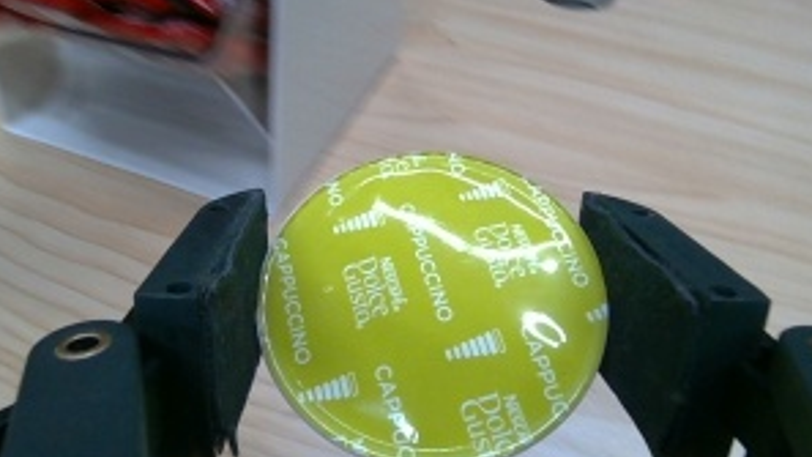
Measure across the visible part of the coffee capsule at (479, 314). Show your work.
True size ≈ 4.9 cm
Endpoints: (262, 303), (606, 321)
Size in pixels = √((606 − 262)² + (321 − 303)²) = 344 px
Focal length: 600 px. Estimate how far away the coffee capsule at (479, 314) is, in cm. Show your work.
Depth = focal length × true size ÷ size in pixels = 600 × 4.9 ÷ 344 = 8.5 cm
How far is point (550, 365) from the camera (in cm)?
7.9
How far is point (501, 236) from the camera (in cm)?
8.4
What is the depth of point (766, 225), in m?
0.23
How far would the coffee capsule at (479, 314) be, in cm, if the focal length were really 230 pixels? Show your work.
Depth = focal length × true size ÷ size in pixels = 230 × 4.9 ÷ 344 = 3.3 cm
